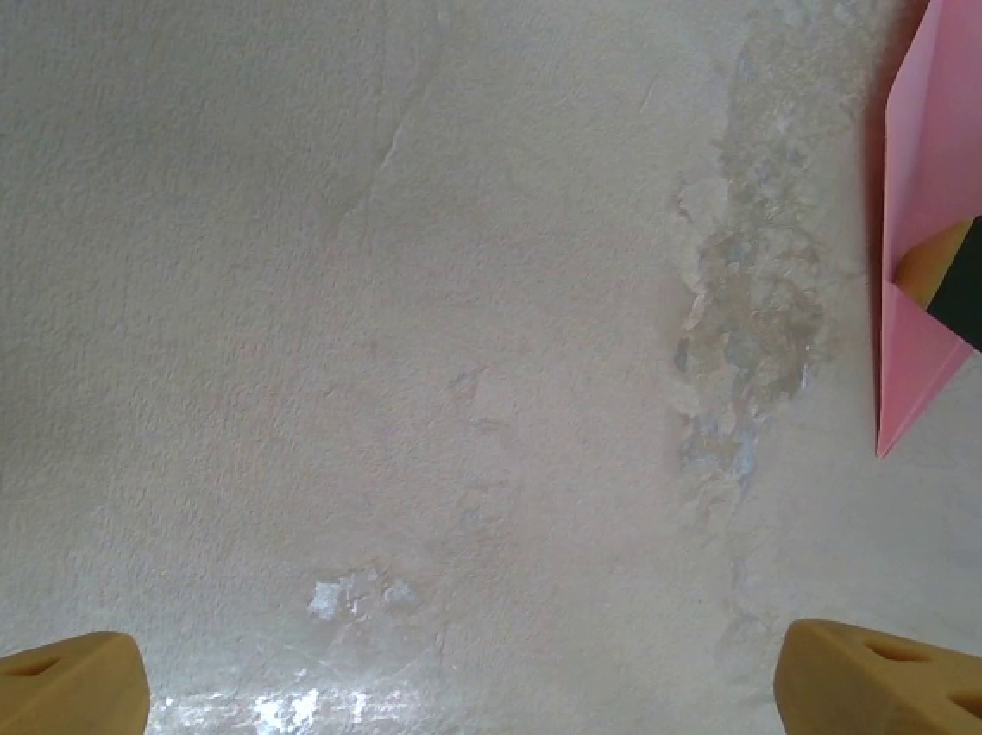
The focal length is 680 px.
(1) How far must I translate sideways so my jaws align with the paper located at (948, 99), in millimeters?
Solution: Right by 206 millimeters.
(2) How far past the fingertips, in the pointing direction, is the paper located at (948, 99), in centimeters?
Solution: Approximately 23.9 centimeters.
